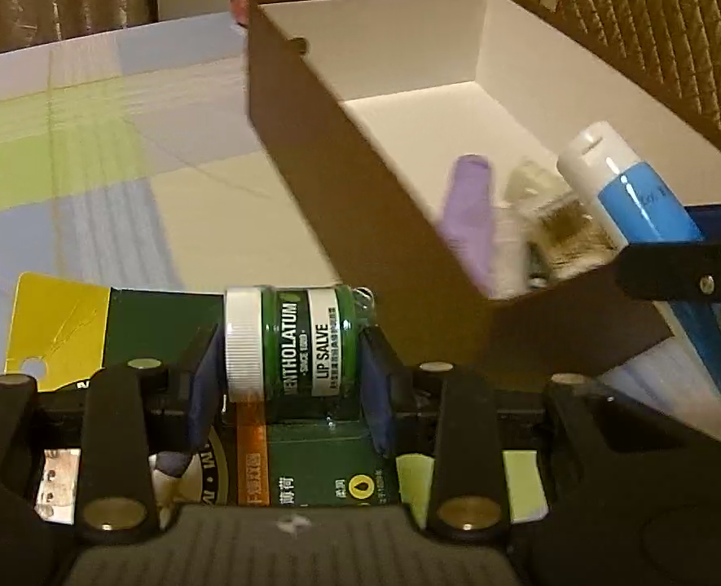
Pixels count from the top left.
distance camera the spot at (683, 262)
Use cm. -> 17.1
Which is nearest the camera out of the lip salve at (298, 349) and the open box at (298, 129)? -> lip salve
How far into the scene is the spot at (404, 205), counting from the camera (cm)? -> 26.9
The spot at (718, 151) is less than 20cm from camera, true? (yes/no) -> No.
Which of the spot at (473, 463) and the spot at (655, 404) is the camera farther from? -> spot at (655, 404)
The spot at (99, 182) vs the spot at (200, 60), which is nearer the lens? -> spot at (99, 182)
